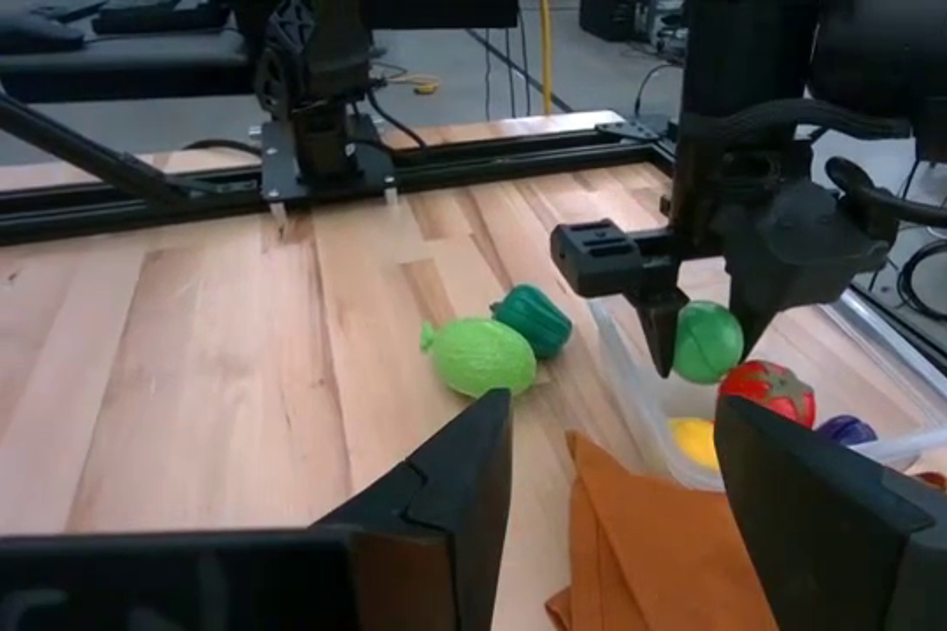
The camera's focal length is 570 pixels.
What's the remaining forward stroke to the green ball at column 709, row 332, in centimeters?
Approximately 22 centimeters.
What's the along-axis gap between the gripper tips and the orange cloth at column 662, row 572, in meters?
Approximately 0.09 meters.
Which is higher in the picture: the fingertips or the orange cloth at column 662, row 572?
In the picture, the fingertips appear higher than the orange cloth at column 662, row 572.
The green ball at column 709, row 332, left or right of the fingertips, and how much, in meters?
I'd say 0.08 meters right.
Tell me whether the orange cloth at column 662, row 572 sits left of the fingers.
nope
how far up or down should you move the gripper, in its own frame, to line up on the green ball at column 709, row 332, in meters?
In the gripper's frame, the vertical correction needed to align with the green ball at column 709, row 332 is 0.07 meters down.
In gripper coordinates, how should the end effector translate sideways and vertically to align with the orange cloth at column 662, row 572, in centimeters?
Move the gripper 3 centimeters right and 12 centimeters down.
